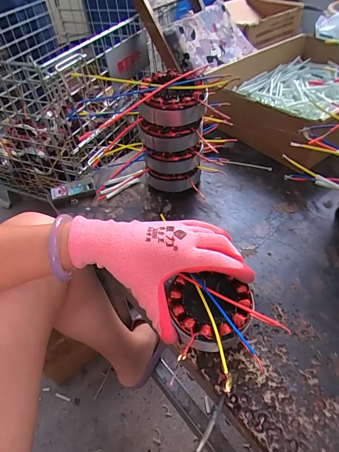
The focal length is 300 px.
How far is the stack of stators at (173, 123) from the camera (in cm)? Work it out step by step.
Edges: (174, 70), (164, 192)
Physical size ~ 17.3 cm
Size in the image = sqrt((174 - 164)**2 + (192 - 70)**2) = 122 px
Depth = focal length * physical size / size in the image = 300 * 17.3 / 122 = 42.5 cm
